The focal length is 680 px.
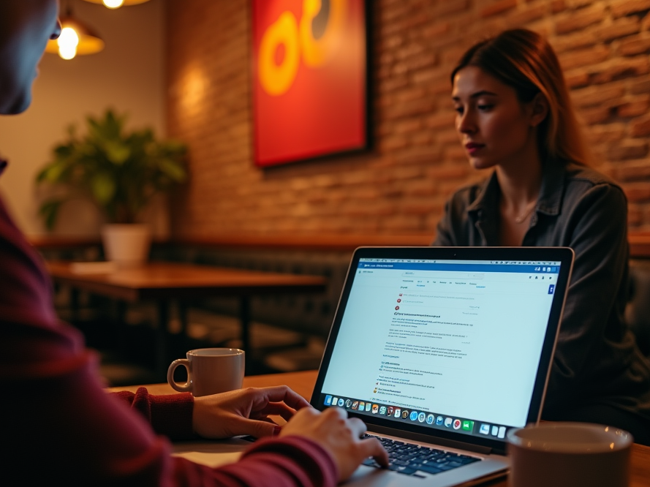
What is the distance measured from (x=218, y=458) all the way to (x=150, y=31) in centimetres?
614

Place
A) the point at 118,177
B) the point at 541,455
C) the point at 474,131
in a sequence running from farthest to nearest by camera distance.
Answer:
1. the point at 118,177
2. the point at 474,131
3. the point at 541,455

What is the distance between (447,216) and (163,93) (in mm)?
5130

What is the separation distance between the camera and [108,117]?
5.72 m

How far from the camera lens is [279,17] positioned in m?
4.46

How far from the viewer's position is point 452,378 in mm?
854

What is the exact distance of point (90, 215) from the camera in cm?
611

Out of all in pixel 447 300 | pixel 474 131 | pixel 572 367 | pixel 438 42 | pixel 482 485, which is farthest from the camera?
pixel 438 42

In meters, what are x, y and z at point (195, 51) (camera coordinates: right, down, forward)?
(-1.10, -1.63, 5.80)

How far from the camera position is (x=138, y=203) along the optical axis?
593 cm

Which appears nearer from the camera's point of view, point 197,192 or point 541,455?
point 541,455

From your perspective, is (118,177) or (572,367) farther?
(118,177)

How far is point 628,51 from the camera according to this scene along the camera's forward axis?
238 centimetres

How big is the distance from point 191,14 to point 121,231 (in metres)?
2.30

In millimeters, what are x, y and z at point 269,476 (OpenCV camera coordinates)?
(-48, 202, 582)

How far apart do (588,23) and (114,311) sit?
13.6 feet

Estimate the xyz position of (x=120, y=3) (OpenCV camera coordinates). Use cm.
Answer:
(-94, -111, 315)

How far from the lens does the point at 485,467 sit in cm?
74

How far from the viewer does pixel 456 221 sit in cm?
185

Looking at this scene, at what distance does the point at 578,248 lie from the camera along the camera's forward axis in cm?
149

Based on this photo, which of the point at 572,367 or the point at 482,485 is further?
the point at 572,367

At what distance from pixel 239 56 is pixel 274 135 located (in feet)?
3.03

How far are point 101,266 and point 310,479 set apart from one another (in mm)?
3604
